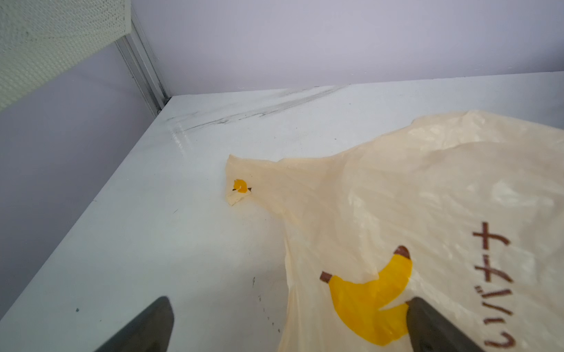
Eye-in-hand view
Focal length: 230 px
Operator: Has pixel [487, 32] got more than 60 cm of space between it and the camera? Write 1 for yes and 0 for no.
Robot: 0
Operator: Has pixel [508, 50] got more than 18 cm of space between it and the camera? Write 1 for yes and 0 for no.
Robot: 1
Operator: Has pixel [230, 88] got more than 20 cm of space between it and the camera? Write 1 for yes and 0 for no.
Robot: 1
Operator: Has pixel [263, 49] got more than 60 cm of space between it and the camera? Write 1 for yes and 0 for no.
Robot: 0
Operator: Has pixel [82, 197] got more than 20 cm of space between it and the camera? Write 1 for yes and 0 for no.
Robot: 1
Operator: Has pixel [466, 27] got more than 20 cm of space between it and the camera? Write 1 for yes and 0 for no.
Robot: 1
